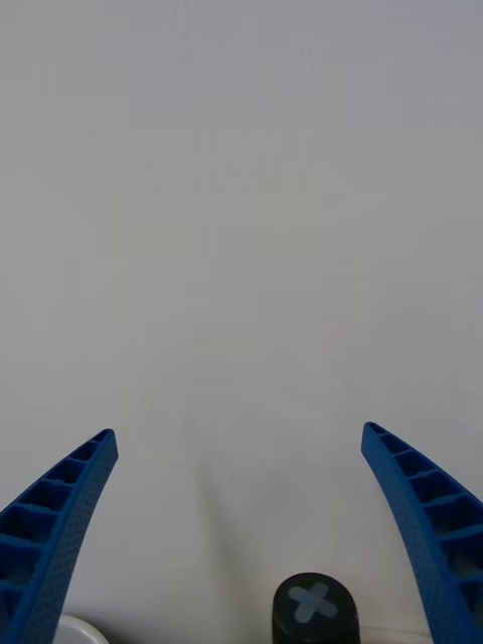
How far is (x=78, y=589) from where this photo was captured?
249mm

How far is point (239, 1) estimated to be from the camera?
224mm
